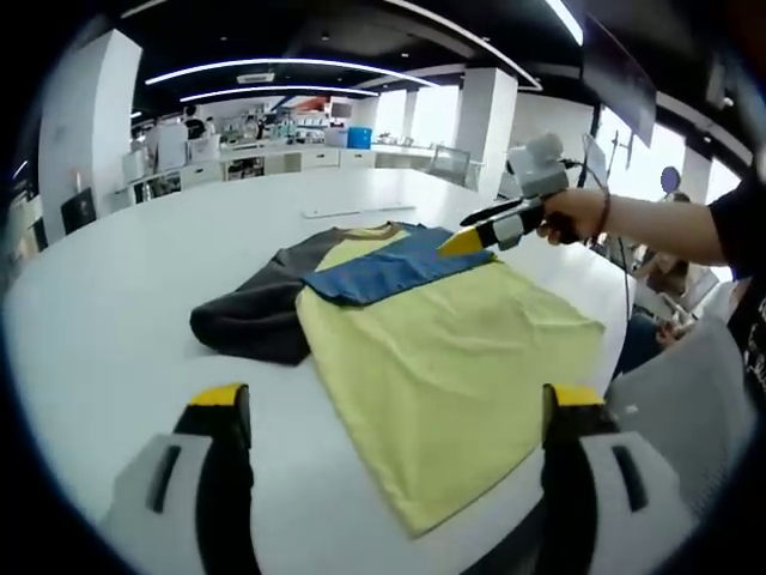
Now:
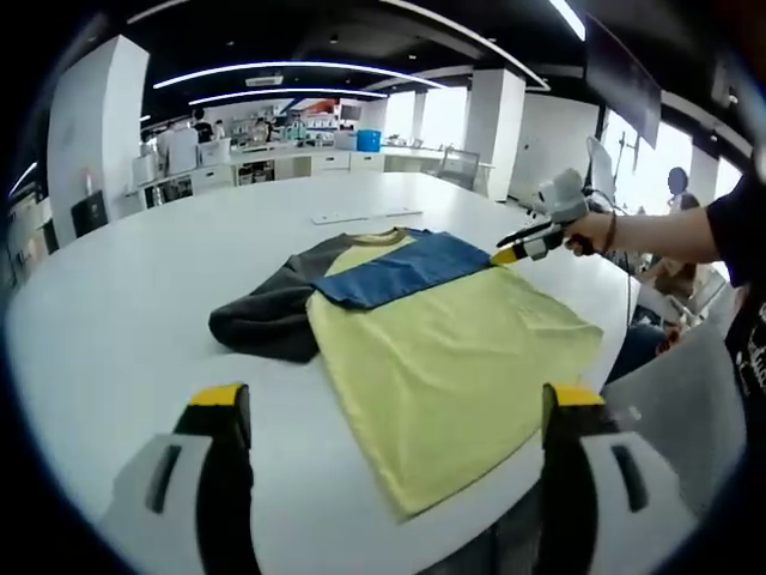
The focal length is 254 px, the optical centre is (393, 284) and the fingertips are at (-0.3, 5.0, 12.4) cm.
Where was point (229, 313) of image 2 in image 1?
[212, 311]
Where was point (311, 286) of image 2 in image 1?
[301, 282]
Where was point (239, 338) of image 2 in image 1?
[224, 338]
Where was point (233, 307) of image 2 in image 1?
[218, 304]
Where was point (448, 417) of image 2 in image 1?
[453, 421]
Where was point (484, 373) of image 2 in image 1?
[488, 372]
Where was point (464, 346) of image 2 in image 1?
[466, 344]
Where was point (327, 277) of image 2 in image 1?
[318, 272]
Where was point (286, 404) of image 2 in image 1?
[277, 411]
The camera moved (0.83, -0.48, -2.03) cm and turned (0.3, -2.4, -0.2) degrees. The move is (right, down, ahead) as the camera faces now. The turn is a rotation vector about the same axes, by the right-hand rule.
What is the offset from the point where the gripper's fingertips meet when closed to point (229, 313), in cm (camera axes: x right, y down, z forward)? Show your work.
Match in image 1: (212, 311)
Lens distortion: too large to triangulate
Depth ≈ 23.7 cm
Right of the camera ≈ -18.3 cm
Down from the camera ≈ 3.3 cm
From the fingertips = (right, down, depth) - fingertips = (-18.3, 3.3, 23.7) - (-0.3, 5.0, 12.4) = (-18.0, -1.7, 11.3) cm
Between the fingers? no
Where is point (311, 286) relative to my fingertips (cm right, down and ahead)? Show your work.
Match in image 1: (301, 282)
Lens distortion: small
With the camera's turn undone = (301, 282) rotated by (-0.3, 2.4, 0.2) degrees = (313, 283)
Shift in y = 283 - 286 = -3 px, too small to triangulate
Depth ≈ 32.8 cm
Right of the camera ≈ -11.0 cm
Down from the camera ≈ 0.4 cm
From the fingertips = (right, down, depth) - fingertips = (-11.0, 0.4, 32.8) - (-0.3, 5.0, 12.4) = (-10.7, -4.6, 20.4) cm
Between the fingers? no
